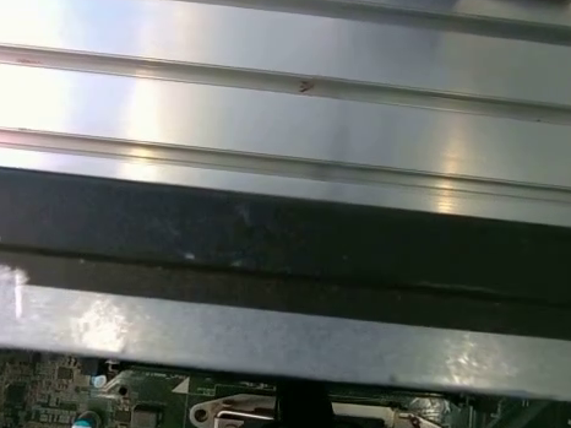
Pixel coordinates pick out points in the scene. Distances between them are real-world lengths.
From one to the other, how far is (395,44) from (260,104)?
0.07m

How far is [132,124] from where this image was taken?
0.22 meters

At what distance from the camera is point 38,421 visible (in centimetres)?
18.9

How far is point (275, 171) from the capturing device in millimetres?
228

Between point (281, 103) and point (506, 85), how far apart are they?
11.0cm

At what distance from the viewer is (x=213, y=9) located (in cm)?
22.9

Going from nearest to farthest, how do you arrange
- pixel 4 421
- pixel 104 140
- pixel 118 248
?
pixel 118 248
pixel 4 421
pixel 104 140

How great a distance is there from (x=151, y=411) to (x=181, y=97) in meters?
0.14

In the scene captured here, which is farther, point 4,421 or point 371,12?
point 371,12

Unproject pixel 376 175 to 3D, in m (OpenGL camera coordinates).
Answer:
(0.043, 0.018, -0.230)

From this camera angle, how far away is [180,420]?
19.3 centimetres

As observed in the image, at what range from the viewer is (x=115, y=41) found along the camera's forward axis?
22.4 centimetres

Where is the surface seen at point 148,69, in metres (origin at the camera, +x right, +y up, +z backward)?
(-0.064, 0.068, -0.225)

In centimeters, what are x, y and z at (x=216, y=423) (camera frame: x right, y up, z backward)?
(-2.7, -8.2, -19.0)

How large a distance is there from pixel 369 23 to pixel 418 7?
0.03 m

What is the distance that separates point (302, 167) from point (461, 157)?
7.5 centimetres

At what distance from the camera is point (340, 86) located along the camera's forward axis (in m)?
0.23

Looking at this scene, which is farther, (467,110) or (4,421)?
(467,110)

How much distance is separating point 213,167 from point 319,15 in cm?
9.0

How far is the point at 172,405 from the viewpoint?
0.633 ft

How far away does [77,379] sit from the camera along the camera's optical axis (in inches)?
7.54

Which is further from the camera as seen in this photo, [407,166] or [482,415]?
[407,166]

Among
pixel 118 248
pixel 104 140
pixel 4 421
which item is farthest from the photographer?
pixel 104 140
